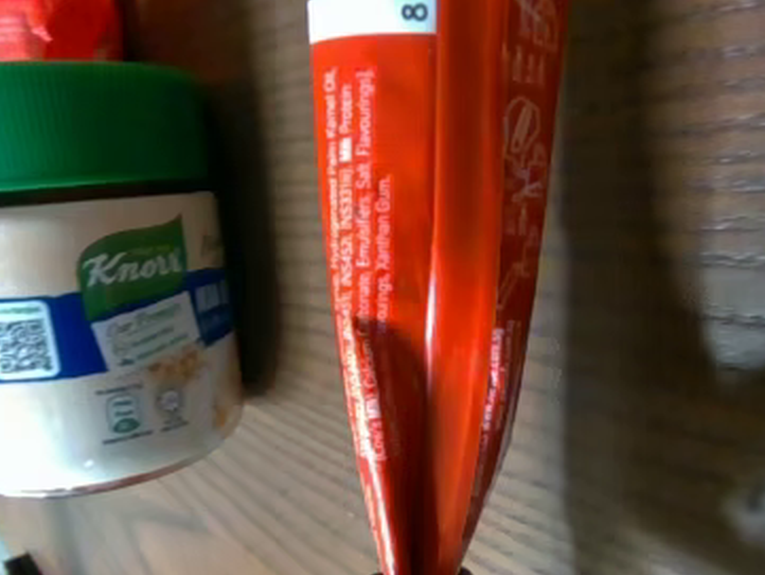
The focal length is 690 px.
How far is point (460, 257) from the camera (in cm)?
7.4
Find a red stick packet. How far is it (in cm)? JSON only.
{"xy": [437, 71], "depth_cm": 7.0}
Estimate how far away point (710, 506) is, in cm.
8.8
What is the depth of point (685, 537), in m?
0.092
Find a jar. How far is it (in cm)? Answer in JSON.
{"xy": [41, 155], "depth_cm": 12.3}
